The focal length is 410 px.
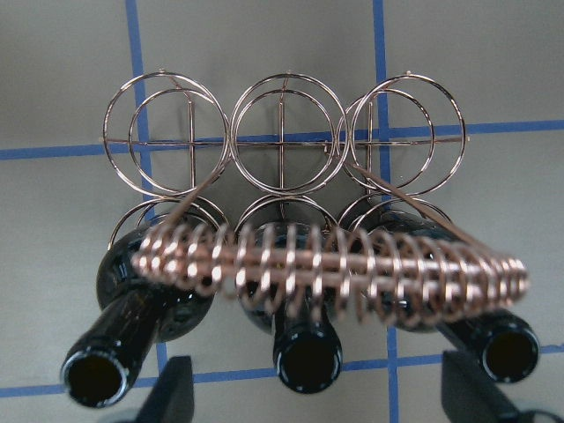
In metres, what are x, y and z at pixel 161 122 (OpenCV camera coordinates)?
(-0.122, -0.083, 0.394)

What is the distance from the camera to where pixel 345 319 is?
422mm

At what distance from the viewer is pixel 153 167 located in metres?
0.399

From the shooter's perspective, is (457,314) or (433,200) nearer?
(457,314)

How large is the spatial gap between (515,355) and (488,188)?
11.60 inches

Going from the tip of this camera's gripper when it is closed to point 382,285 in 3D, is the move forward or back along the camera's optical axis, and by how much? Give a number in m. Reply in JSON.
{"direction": "back", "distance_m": 0.062}

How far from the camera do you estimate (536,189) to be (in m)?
0.421

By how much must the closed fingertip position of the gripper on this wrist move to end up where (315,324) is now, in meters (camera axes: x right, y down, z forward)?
(0.003, -0.004, 0.037)

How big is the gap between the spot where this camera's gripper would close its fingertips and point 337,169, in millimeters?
160

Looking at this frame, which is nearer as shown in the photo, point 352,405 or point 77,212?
point 77,212

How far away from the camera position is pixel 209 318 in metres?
0.416

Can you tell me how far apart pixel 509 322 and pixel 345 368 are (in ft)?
0.971

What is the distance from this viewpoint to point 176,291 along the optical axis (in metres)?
0.228

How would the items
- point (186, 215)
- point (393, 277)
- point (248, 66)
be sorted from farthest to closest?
point (248, 66) > point (186, 215) > point (393, 277)

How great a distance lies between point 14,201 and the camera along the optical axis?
39.4 centimetres

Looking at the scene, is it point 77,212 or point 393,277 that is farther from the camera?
point 77,212

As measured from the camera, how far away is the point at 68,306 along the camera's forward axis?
40.7 cm

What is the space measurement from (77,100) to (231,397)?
334mm

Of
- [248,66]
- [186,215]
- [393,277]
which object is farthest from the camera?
[248,66]

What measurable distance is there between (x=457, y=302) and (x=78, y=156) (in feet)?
1.271

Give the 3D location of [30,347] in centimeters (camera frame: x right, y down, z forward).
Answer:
(-26.0, 14.0, 40.9)

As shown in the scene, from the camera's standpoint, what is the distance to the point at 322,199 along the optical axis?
408 millimetres

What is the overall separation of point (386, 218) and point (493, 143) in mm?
184

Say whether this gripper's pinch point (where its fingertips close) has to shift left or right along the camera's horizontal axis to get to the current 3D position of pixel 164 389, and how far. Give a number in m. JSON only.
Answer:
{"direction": "left", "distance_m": 0.047}

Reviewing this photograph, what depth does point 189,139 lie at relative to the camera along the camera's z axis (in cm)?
39.7

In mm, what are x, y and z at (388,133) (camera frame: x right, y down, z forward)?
(101, -75, 407)
